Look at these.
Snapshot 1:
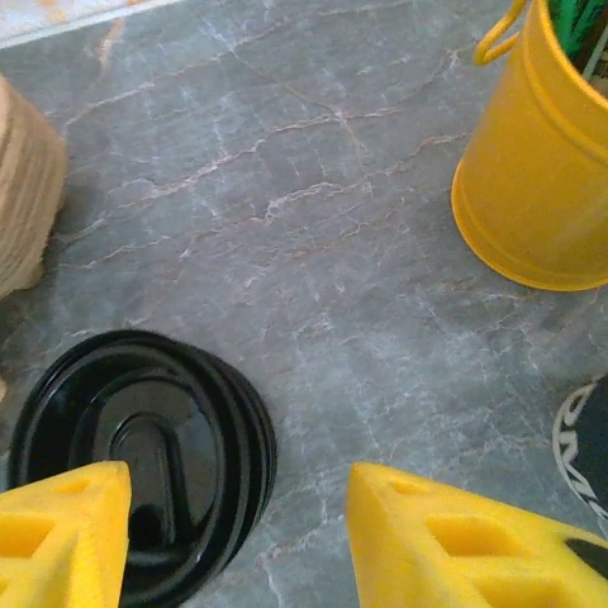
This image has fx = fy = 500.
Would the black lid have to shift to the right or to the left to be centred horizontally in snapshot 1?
right
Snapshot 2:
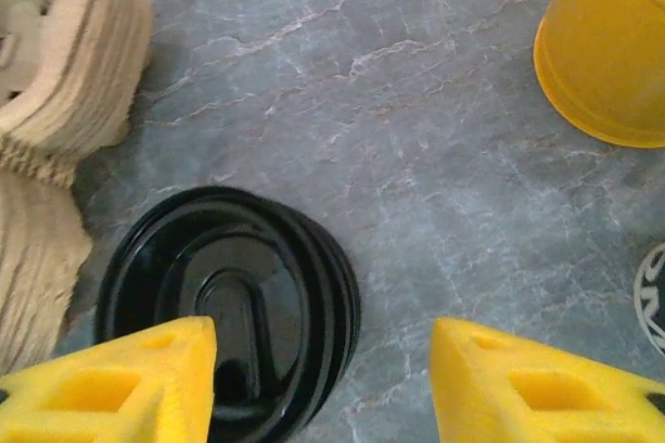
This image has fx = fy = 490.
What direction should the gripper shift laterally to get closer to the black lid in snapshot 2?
left
